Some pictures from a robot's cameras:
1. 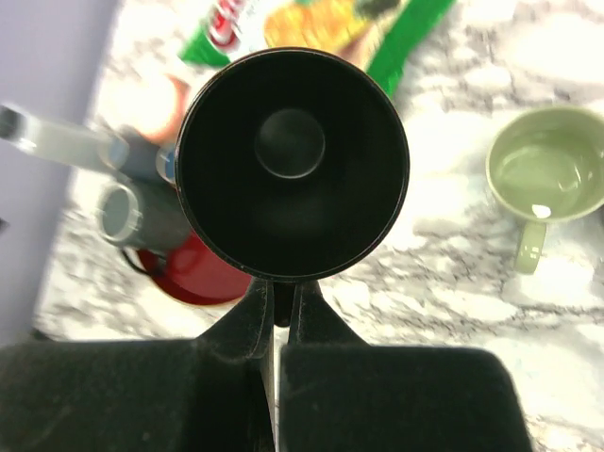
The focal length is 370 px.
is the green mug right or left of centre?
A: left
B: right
B
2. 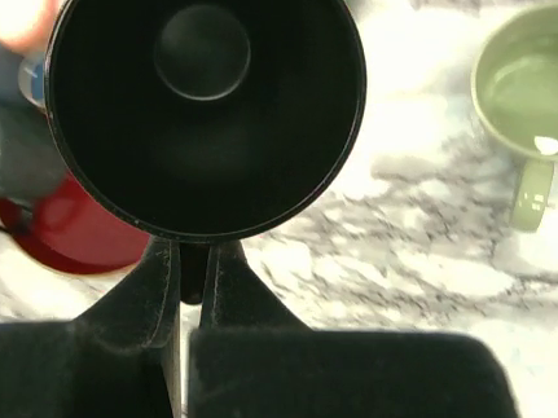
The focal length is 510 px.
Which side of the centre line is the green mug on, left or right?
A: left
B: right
B
